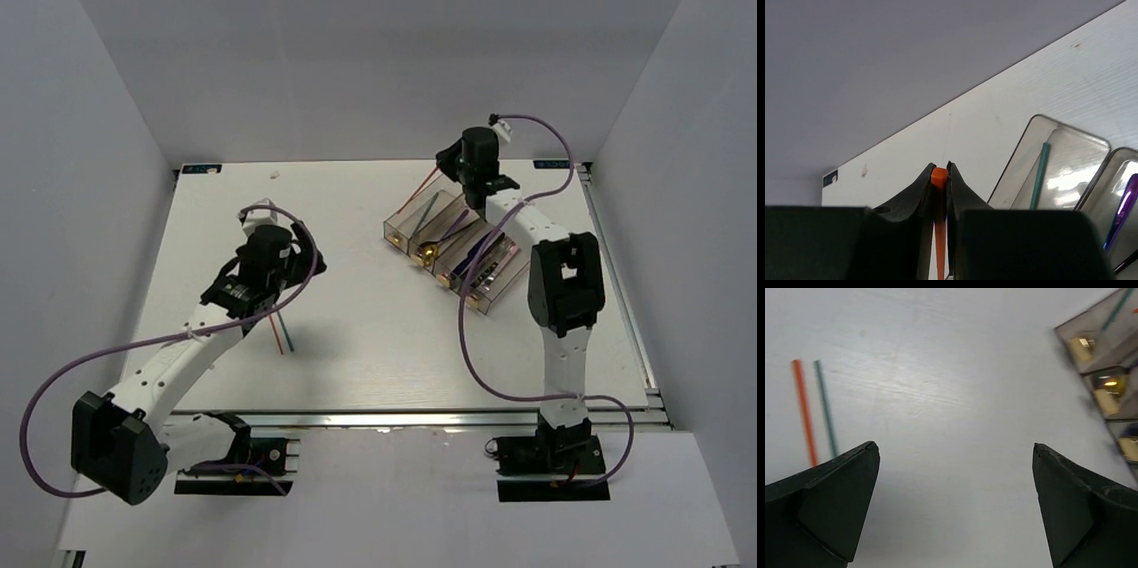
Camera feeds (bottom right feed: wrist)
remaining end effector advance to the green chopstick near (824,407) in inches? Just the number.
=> 4.2
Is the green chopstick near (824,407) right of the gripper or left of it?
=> left
